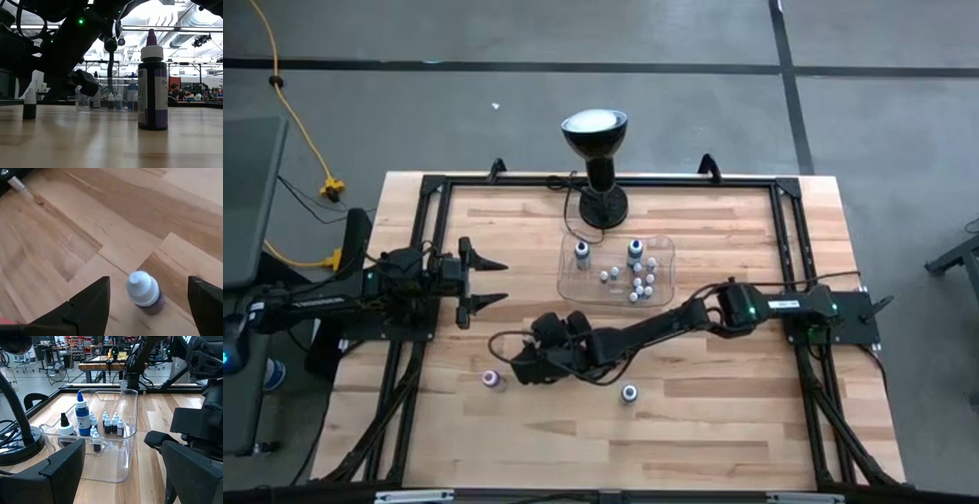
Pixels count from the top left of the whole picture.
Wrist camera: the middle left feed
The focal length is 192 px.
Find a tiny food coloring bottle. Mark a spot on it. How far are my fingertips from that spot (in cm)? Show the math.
Where the fingertips would meet: at (151, 282), depth ≈ 10.9 cm
Tiny food coloring bottle: at (143, 291), depth ≈ 9.8 cm
Ahead = object depth - fingertip depth = 9.8 - 10.9 = -1.1 cm
Right of the fingertips ≈ -0.5 cm
Down from the fingertips ≈ 0.2 cm
Straight-line distance = sqrt(ahead^2 + right^2 + down^2) = sqrt((-1.1)^2 + (-0.5)^2 + 0.2^2) = 1.2 cm
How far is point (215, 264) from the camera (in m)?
0.14
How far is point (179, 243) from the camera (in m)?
0.15
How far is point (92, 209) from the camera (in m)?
0.19
